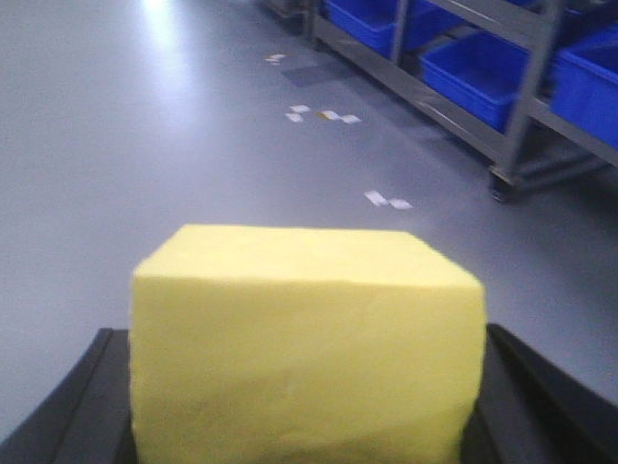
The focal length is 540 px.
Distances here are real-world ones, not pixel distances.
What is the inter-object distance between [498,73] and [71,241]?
1.63 metres

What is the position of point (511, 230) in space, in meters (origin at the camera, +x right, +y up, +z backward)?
(0.628, 0.006, -1.706)

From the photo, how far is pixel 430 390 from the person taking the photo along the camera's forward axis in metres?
0.09

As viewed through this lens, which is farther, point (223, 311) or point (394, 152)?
point (394, 152)

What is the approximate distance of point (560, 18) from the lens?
1.47 metres

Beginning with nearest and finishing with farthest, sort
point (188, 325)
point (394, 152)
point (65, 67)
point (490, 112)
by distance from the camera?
point (188, 325) < point (490, 112) < point (394, 152) < point (65, 67)

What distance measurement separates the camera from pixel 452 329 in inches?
3.50

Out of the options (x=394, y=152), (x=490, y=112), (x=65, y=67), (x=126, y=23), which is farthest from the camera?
(x=126, y=23)

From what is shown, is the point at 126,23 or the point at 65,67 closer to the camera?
the point at 65,67

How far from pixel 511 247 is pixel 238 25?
1925 millimetres

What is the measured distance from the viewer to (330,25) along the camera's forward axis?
97.00 inches

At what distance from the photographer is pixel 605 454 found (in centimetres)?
7.5

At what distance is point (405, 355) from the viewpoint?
8.8 cm

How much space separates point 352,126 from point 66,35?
1549mm

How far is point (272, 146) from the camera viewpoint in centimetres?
199.6

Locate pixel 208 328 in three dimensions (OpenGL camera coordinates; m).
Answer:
(-0.016, -0.015, -0.084)

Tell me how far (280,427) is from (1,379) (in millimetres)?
1353

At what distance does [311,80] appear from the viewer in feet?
7.90

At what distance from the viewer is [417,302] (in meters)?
0.09

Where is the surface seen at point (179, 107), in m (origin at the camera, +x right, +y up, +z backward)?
(-0.519, 0.501, -2.163)

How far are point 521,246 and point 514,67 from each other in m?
0.75

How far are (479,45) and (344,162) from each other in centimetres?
72.9

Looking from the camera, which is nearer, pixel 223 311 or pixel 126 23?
pixel 223 311
